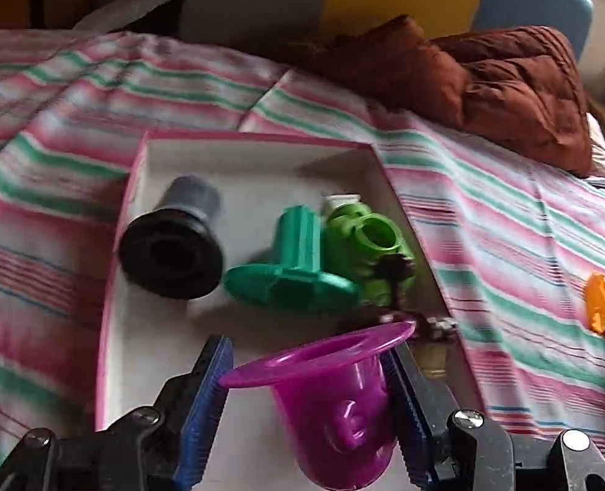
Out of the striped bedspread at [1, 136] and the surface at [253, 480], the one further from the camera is the striped bedspread at [1, 136].
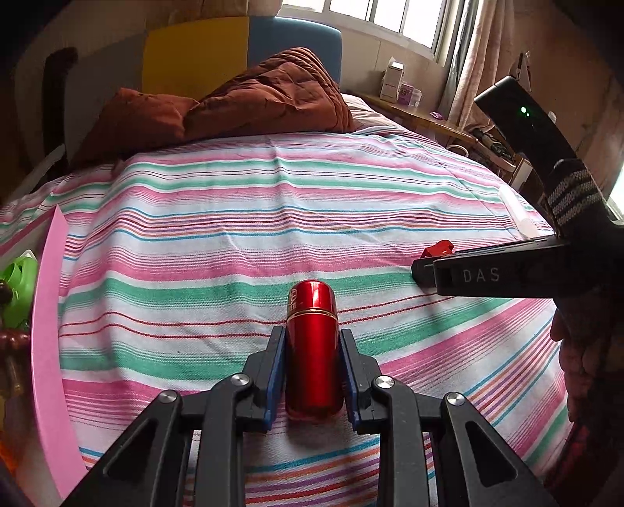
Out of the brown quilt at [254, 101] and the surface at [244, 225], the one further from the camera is the brown quilt at [254, 101].
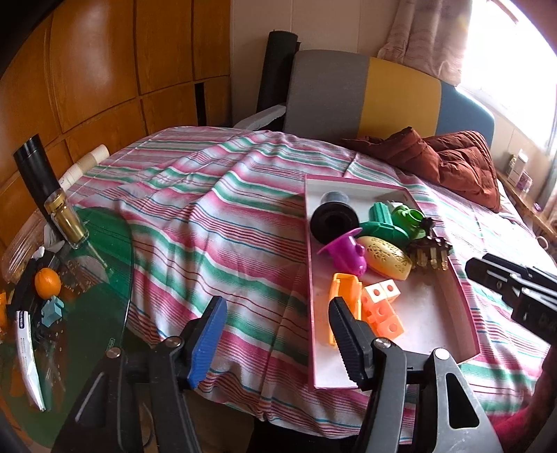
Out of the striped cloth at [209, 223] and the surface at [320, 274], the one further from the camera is the striped cloth at [209, 223].
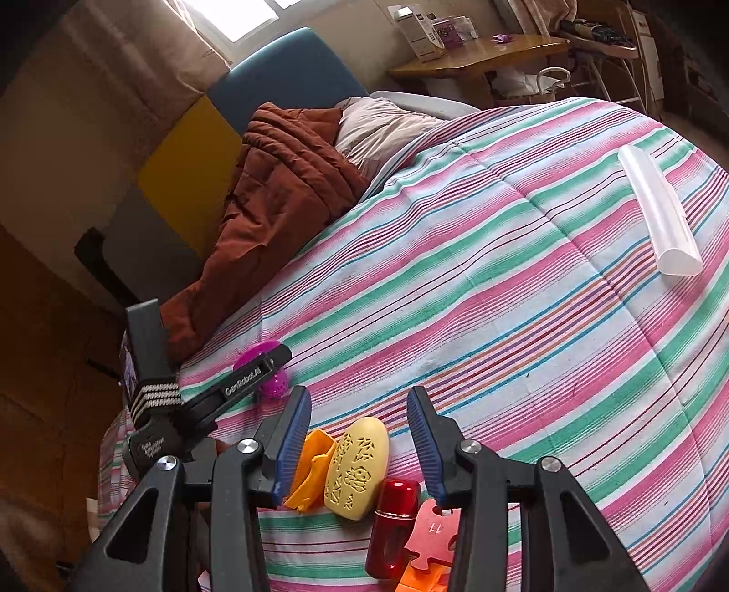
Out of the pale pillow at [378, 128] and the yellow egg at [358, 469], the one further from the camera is the pale pillow.
